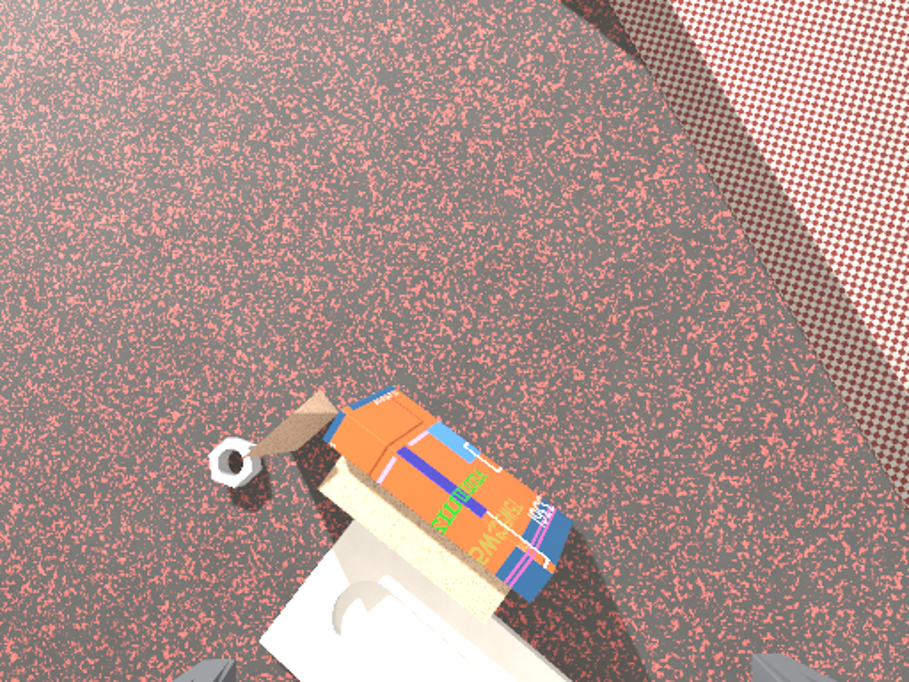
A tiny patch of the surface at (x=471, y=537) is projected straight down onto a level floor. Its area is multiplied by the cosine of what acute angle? Approx. 16 deg.
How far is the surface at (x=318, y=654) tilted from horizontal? Approx. 0 deg.
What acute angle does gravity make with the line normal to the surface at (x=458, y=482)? Approx. 74 deg.
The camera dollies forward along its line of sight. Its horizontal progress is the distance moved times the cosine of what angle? Approx. 79 deg.
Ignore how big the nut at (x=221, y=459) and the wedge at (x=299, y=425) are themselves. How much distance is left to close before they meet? Approx. 2.1 centimeters.
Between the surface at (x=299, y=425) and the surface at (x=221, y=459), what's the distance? Approx. 9.3 centimeters.
